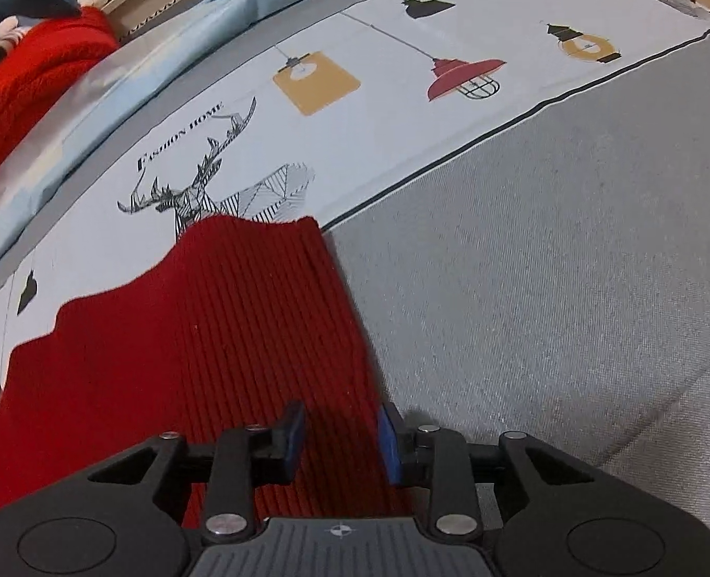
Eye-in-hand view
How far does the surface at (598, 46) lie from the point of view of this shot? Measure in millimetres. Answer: Maybe 263 mm.
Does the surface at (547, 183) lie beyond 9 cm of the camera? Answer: yep
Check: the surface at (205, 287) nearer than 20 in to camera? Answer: yep
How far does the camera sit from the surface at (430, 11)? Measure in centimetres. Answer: Estimated at 35.8 cm.
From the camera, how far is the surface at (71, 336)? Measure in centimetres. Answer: The depth is 24.1 cm.
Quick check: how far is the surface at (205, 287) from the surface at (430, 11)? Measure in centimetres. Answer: 39.0 cm
